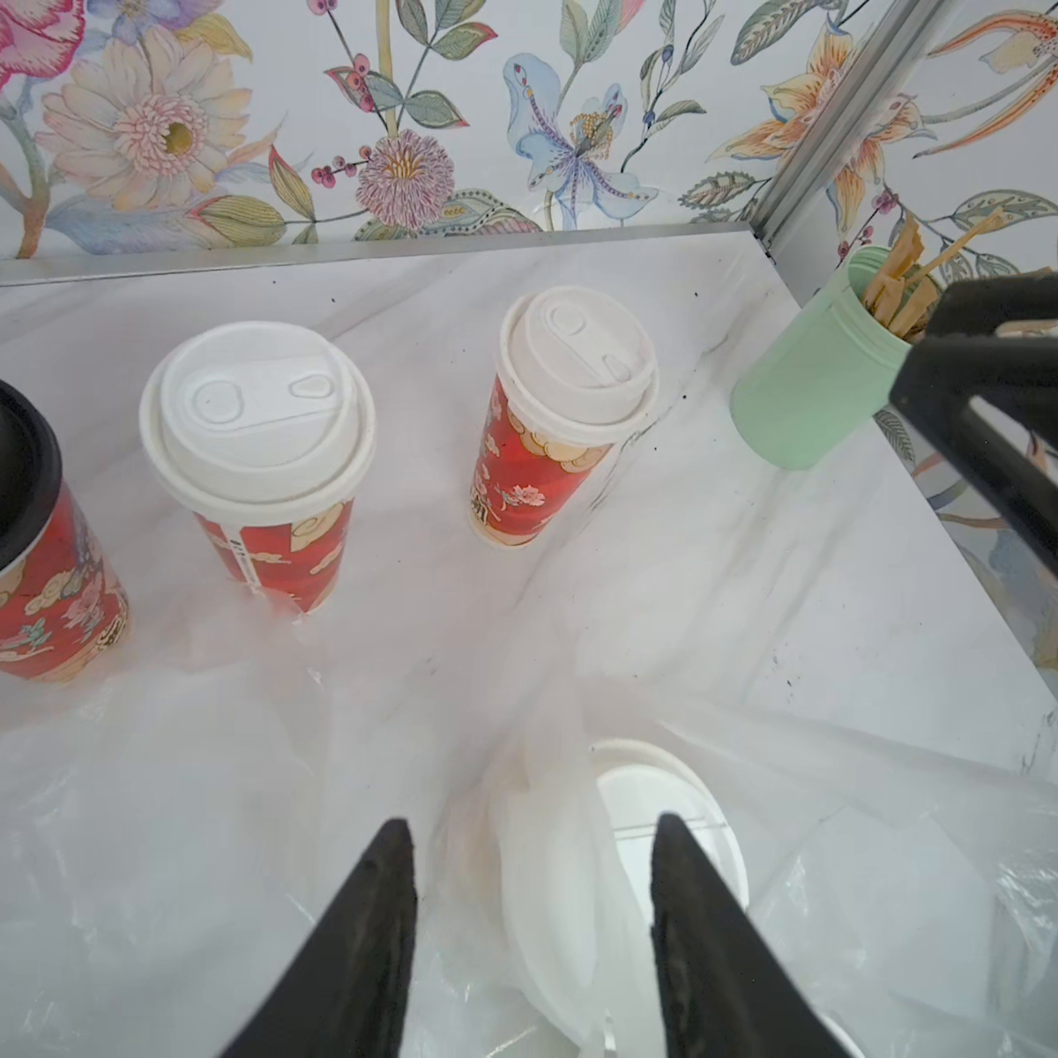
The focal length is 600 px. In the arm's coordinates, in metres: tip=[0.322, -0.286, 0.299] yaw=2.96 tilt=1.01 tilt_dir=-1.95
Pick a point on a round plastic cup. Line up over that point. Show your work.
Round plastic cup: pixel (254, 402)
Where the gripper would land: (386, 863)
Offset right in the picture: about -0.083 m
Offset up in the picture: about 0.147 m
Picture right, in the arm's axes = (cos(yaw), sin(yaw)) = (cos(2.96), sin(2.96)) = (-0.984, 0.181)
Picture up, in the arm's axes = (-sin(yaw), cos(yaw)) = (-0.181, -0.984)
Move = offset right * picture right + offset up * picture up = -0.083 * (-0.984, 0.181) + 0.147 * (-0.181, -0.984) = (0.055, -0.160) m
Goal = tip + move = (0.322, -0.286) + (0.055, -0.160) = (0.377, -0.446) m
Length of the move = sqrt(0.055^2 + (-0.160)^2) = 0.169 m
Already lined up (within 0.02 m)? 0.169 >= 0.02, so no
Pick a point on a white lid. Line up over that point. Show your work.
White lid: pixel (577, 354)
Where the gripper would land: (386, 863)
Offset right in the picture: about 0.053 m
Offset up in the picture: about 0.205 m
Picture right, in the arm's axes = (cos(yaw), sin(yaw)) = (cos(2.96), sin(2.96)) = (-0.984, 0.181)
Picture up, in the arm's axes = (-sin(yaw), cos(yaw)) = (-0.181, -0.984)
Move = offset right * picture right + offset up * picture up = 0.053 * (-0.984, 0.181) + 0.205 * (-0.181, -0.984) = (-0.089, -0.192) m
Goal = tip + move = (0.322, -0.286) + (-0.089, -0.192) = (0.233, -0.478) m
Length of the move = sqrt((-0.089)^2 + (-0.192)^2) = 0.212 m
Already lined up (within 0.02 m)? 0.212 >= 0.02, so no
